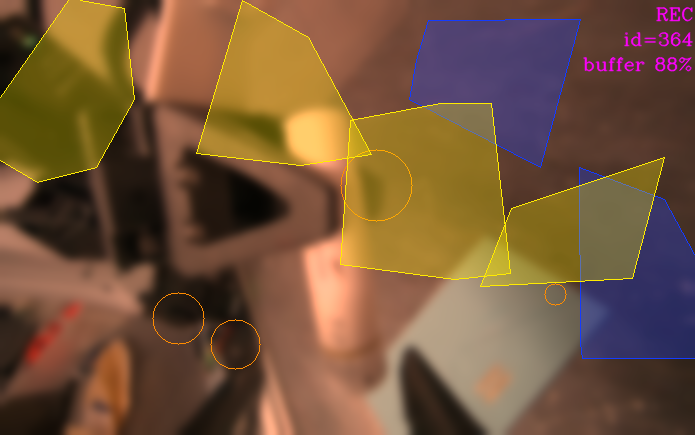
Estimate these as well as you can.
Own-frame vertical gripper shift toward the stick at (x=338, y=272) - Up.
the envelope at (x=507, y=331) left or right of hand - Right.
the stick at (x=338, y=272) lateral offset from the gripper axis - 0.003m right.
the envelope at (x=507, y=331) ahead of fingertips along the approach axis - 0.098m.
